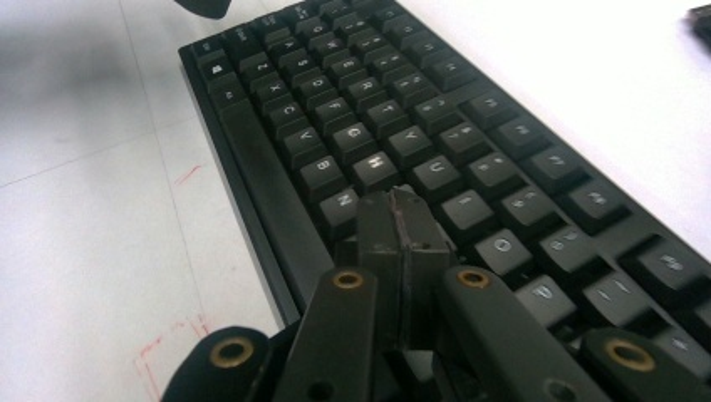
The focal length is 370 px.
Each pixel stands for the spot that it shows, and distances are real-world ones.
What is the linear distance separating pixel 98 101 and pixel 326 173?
157 millimetres

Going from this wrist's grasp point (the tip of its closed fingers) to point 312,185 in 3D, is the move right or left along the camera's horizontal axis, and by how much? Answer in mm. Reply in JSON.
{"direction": "left", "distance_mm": 25}

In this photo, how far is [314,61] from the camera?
0.625 ft

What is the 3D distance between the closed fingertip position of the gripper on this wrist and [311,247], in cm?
3.1

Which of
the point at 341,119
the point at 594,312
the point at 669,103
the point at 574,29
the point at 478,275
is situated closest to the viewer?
the point at 478,275

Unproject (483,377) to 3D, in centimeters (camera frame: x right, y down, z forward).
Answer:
(1.9, 2.6, 5.3)

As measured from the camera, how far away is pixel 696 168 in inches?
6.27

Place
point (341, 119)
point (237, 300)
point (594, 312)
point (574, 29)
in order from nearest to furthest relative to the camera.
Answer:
point (594, 312)
point (237, 300)
point (341, 119)
point (574, 29)

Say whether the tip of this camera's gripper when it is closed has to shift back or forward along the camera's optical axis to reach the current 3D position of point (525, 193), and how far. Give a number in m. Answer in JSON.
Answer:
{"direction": "forward", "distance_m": 0.018}

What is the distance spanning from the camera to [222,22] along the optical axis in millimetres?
245

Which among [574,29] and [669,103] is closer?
[669,103]

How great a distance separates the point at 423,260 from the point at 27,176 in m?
0.206

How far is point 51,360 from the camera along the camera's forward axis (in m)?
0.130

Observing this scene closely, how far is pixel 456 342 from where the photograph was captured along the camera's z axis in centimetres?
6.8

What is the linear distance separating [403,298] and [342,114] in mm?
102

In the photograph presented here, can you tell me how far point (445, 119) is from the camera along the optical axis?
15.4 cm

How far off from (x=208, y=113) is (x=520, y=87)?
16.1 cm

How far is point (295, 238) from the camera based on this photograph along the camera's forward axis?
0.132 metres

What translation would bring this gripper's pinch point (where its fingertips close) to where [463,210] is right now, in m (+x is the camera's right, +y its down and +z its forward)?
(0.030, -0.003, 0.017)

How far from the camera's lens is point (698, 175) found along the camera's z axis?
0.515 ft

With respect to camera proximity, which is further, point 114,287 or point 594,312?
point 114,287

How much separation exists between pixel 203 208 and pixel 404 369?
114 millimetres

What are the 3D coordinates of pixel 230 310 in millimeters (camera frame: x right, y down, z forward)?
(-47, 42, 137)

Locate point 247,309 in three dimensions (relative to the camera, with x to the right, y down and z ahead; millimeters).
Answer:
(-40, 41, 137)

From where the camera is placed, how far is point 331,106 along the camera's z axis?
0.538 feet

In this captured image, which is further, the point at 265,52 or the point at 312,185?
the point at 265,52

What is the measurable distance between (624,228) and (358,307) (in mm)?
109
